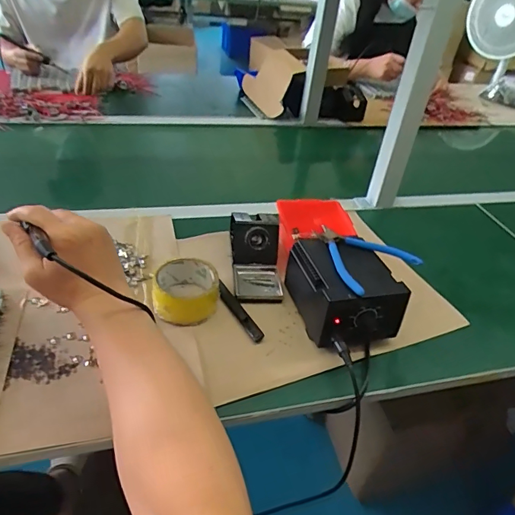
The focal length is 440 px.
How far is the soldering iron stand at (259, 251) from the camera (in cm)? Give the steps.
Opposite edges: (246, 212), (252, 302)
Real size ≈ 13.7 cm
Apparent size = √((252 - 246)² + (302 - 212)²) = 90 px
Distance = focal length · real size / apparent size = 440 · 13.7 / 90 = 67.0 cm
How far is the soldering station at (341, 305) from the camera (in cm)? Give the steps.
Opposite edges: (287, 291), (410, 291)
Real size ≈ 17.0 cm
Apparent size = 410 - 287 = 123 px
Distance = focal length · real size / apparent size = 440 · 17.0 / 123 = 60.8 cm
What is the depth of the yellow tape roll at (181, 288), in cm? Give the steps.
Opposite edges: (185, 258), (185, 326)
Real size ≈ 9.4 cm
Apparent size = 326 - 258 = 68 px
Distance = focal length · real size / apparent size = 440 · 9.4 / 68 = 60.8 cm
